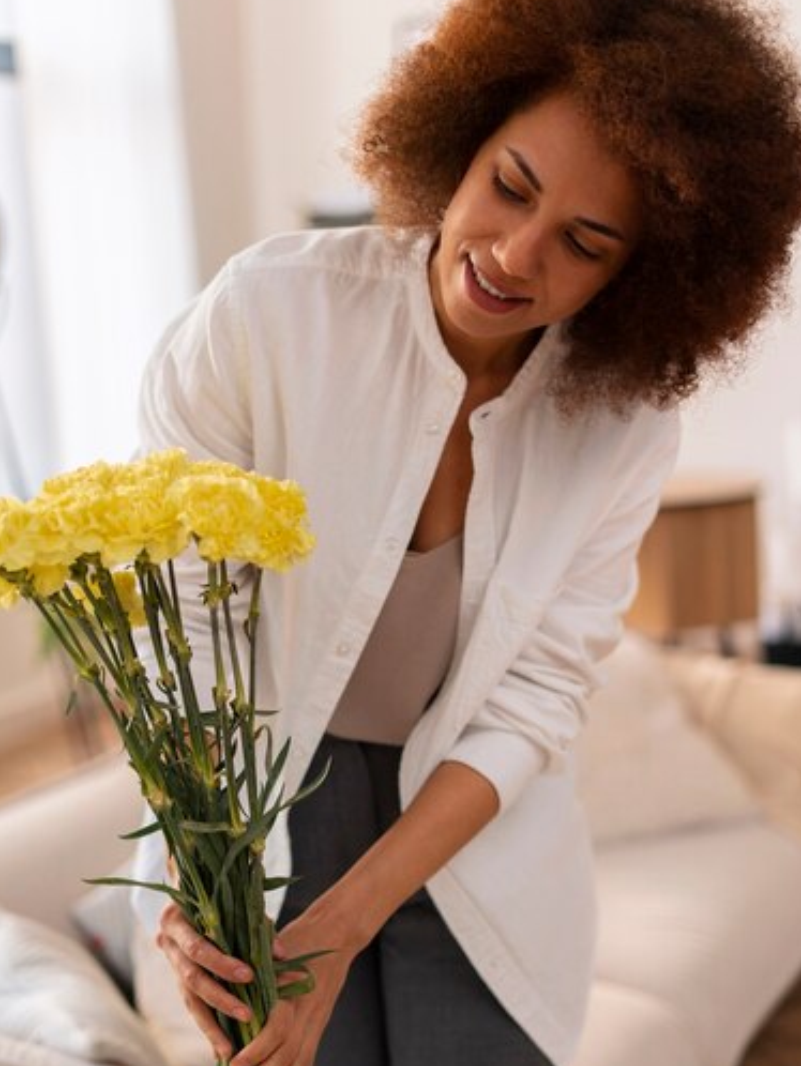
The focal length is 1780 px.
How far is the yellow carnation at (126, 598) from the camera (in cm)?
112.9
